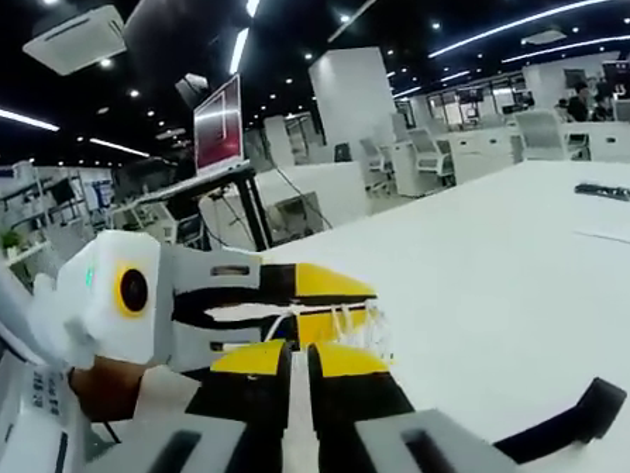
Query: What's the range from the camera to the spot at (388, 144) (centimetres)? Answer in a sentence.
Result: The distance between the lens and the spot at (388, 144) is 457 cm.
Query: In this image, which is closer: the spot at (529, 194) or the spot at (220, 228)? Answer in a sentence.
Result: Comparing how far the spot at (529, 194) and the spot at (220, 228) are from the camera, the nearer is the spot at (529, 194).
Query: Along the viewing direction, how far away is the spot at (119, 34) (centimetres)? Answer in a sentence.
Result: The distance from the camera to the spot at (119, 34) is 208 cm.
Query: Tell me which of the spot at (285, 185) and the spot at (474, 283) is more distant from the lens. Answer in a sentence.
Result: Comparing how far the spot at (285, 185) and the spot at (474, 283) are from the camera, the farther is the spot at (285, 185).
